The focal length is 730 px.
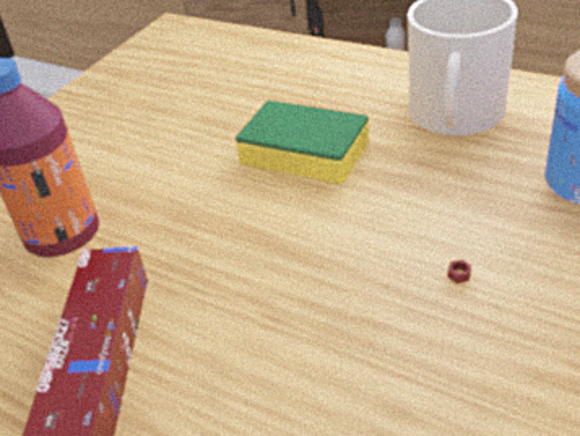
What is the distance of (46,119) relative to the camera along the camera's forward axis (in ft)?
1.80

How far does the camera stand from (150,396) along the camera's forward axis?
490 mm

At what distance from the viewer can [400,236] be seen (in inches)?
23.07

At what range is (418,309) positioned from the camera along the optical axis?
526mm

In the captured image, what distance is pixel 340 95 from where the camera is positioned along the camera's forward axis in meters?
0.76

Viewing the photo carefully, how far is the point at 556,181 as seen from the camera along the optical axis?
0.59 m
